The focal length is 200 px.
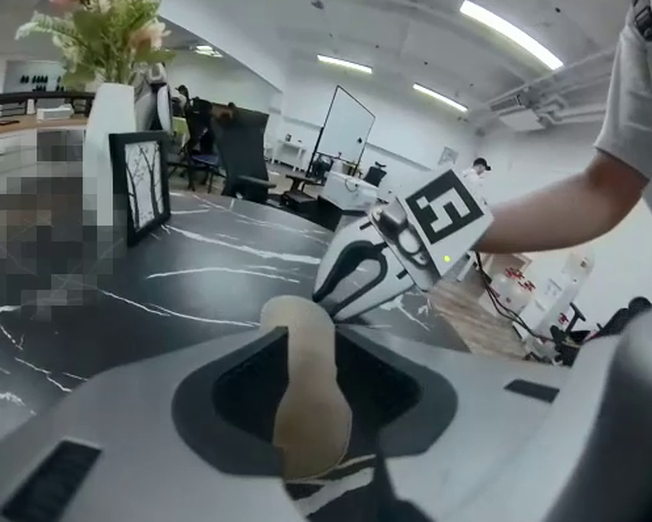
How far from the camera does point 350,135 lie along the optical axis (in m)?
2.625

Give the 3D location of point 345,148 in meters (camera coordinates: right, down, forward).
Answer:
(0.322, -1.695, 2.706)

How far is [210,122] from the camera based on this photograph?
3.028 ft

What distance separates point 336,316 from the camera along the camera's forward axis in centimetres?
21.8

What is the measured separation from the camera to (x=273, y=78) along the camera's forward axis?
342.4 cm

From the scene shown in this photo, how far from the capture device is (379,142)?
15.084 ft

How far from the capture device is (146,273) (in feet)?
0.625

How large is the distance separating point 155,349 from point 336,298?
0.237m

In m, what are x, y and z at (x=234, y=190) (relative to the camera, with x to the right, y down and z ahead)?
(-0.586, -0.440, 1.127)

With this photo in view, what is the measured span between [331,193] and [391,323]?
4.863ft

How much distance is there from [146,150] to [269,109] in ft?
19.600

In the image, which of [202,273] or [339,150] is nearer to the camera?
[202,273]

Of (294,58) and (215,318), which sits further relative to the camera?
(294,58)

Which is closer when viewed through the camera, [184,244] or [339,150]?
[184,244]

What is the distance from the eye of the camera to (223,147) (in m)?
1.016

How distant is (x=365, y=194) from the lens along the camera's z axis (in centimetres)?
163.1

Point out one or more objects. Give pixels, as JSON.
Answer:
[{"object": "case", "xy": [307, 391]}]

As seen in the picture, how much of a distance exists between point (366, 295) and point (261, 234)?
253 millimetres
